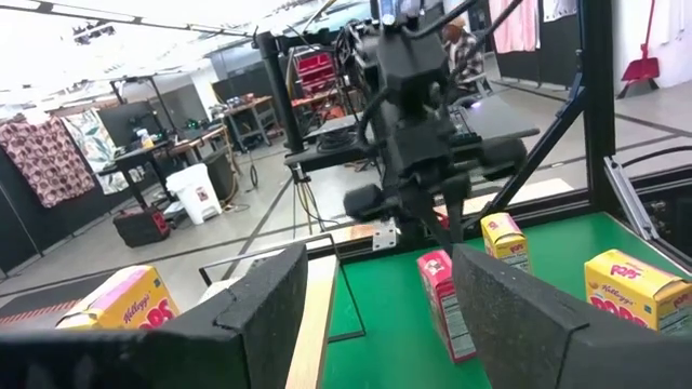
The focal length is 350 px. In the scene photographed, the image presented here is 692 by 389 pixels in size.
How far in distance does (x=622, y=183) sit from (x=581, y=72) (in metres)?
0.200

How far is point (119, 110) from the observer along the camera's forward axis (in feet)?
12.142

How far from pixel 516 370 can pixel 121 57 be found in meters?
5.754

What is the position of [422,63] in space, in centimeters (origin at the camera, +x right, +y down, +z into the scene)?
(6.5, -12.0, 31.1)

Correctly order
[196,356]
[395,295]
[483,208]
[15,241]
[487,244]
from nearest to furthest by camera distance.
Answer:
[196,356]
[487,244]
[395,295]
[483,208]
[15,241]

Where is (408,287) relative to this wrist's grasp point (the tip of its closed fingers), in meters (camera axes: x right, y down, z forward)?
(0.092, 0.137, 0.498)

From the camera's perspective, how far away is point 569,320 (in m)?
0.061

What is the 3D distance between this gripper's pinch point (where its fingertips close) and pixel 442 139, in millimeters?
236

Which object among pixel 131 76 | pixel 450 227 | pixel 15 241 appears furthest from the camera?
pixel 131 76

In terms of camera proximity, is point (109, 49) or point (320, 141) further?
point (109, 49)

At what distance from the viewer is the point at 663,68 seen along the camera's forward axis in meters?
3.637

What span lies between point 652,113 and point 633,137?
23.71 inches

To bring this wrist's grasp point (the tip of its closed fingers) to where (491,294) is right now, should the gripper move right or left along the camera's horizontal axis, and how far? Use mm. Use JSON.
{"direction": "right", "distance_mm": 23}

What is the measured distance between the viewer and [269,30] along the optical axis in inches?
41.95

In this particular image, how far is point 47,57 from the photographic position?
429.0 cm

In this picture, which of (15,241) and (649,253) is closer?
(649,253)

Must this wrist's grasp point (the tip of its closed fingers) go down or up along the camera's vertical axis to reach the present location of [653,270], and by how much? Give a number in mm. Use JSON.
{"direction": "down", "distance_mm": 49}

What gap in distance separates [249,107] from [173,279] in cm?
288.0

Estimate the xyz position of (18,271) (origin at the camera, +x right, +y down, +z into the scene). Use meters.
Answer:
(-3.991, 0.895, 4.192)

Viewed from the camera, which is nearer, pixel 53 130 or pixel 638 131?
pixel 638 131

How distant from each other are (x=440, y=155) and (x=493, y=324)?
256 mm

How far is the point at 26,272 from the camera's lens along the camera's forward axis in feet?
13.379

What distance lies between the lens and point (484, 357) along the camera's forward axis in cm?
8.7

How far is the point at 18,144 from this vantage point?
13.863 feet

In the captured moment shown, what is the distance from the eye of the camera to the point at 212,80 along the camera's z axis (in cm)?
490.9

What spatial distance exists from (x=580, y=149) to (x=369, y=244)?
2.737 m

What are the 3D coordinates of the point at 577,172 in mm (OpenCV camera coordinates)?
(1634, -182, 2479)
